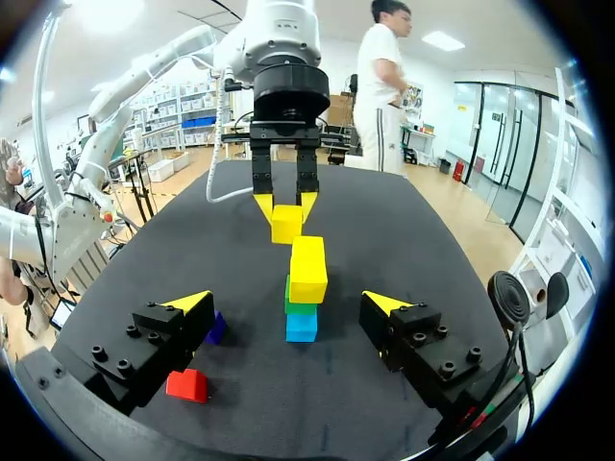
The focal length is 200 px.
Prompt: Going by the photo, to move the rigid-looking red cube at [193, 383] to where the yellow cube at [286, 225] is, would you go right or left?
(A) left
(B) right
Response: (B)

Prompt: Is the 3 inches finger gap too small to fit the yellow cube at [286, 225]?
(A) Yes
(B) No
Response: (B)

Prompt: compared to the yellow cube at [286, 225], is the rigid-looking red cube at [193, 383] closer to or farther from the camera?
(A) farther
(B) closer
Response: (B)

Prompt: which way does the yellow cube at [286, 225] move in the image to get to the rigid-looking red cube at [193, 383], up or down?
(A) up
(B) down
Response: (B)

